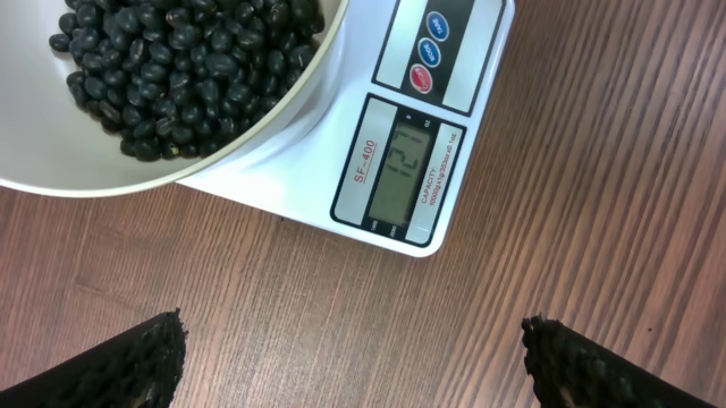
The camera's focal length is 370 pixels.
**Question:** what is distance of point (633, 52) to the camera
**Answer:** Maybe 208 mm.

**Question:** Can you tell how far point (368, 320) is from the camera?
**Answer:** Roughly 212 mm.

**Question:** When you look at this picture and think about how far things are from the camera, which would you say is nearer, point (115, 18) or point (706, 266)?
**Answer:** Point (115, 18) is nearer the lens.

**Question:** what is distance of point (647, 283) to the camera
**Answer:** The camera is 211 mm from point (647, 283).

